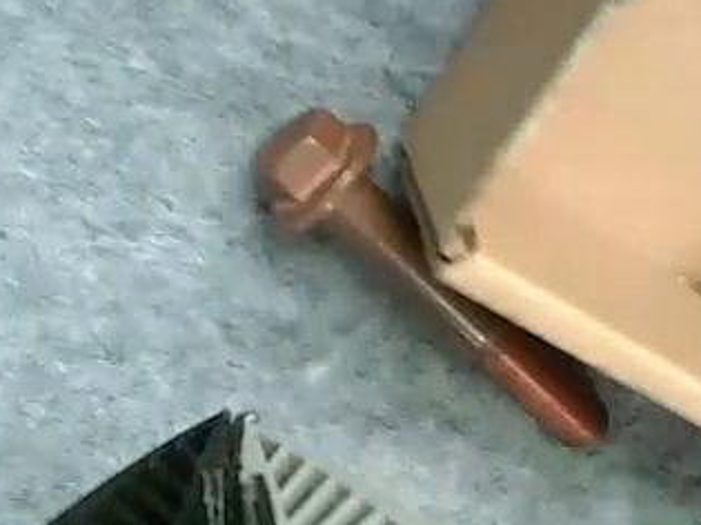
the spot at pixel [361, 165] z-depth (centimetres) = 15
the spot at pixel [372, 179] range from camera (centimetres) = 16
the cardboard box at [628, 50] depth (centimetres) = 15
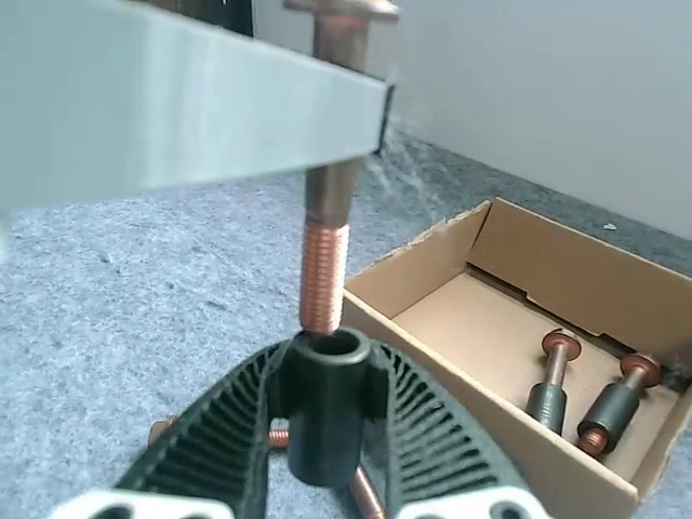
the spot at pixel [329, 25] z-depth (centimetres) = 8
the sleeve at [325, 406] range from camera (centimetres) = 11
the spot at pixel [238, 458] depth (centimetres) = 8
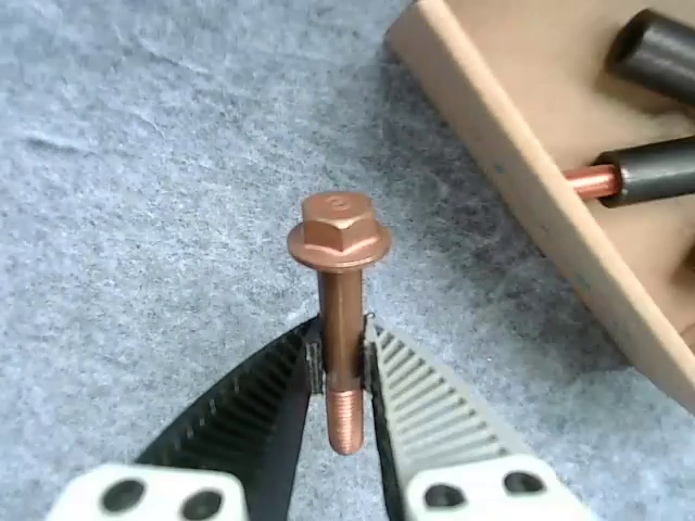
the copper bolt at [339, 242] z-depth (centimetres) = 10
the dark tube at [652, 167] range from camera (centimetres) = 14
the spot at pixel [224, 288] depth (centimetres) = 17
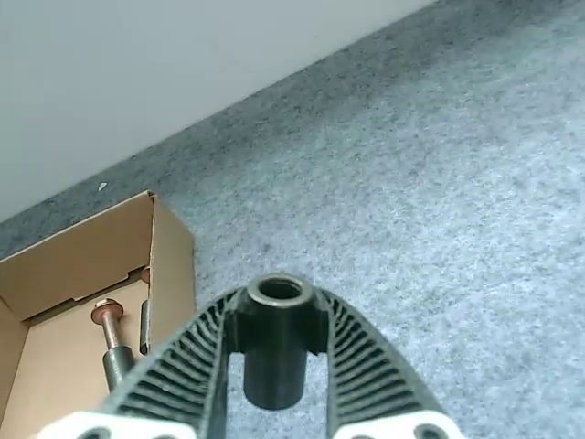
the spot at pixel [221, 75] z-depth (centimetres) = 41
the sleeve at [273, 344] range from camera (centimetres) = 11
the spot at pixel [276, 133] depth (centimetres) = 37
